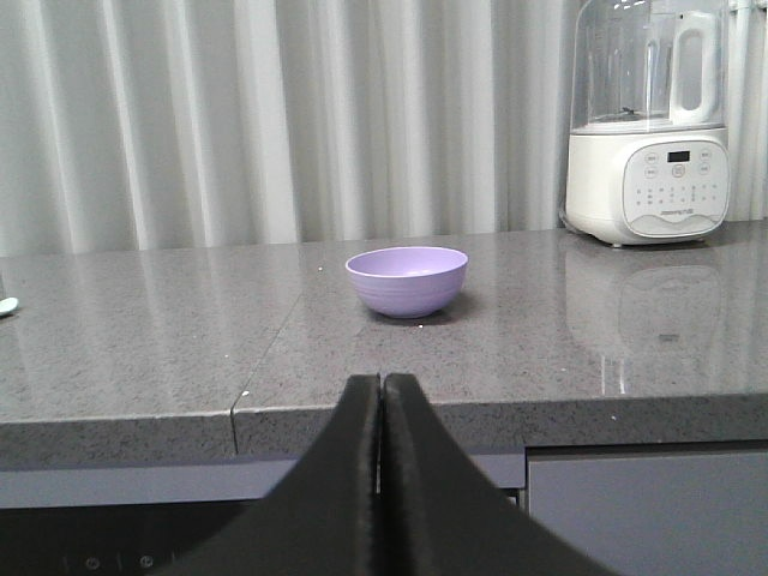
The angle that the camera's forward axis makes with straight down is 73°.
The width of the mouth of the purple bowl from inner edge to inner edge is 12.6 centimeters.
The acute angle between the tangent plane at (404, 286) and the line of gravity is 15°.
